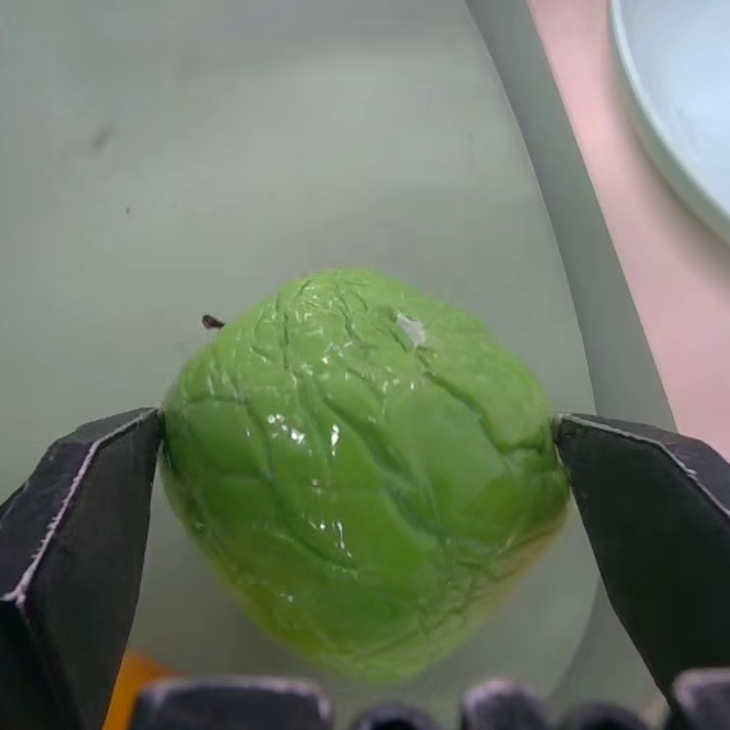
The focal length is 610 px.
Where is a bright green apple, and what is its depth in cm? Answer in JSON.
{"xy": [359, 464], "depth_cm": 8.1}
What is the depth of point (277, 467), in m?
0.082
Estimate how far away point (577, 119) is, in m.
0.173
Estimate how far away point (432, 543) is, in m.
0.080
